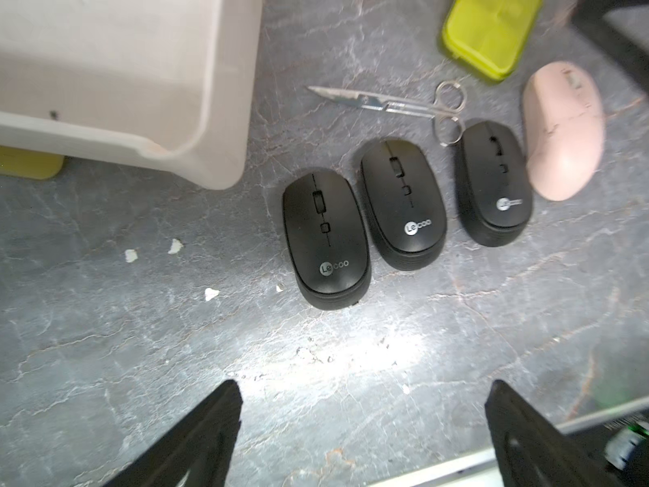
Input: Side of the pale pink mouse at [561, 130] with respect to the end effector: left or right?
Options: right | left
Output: right
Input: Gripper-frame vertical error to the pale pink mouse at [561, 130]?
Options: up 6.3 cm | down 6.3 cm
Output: up 6.3 cm
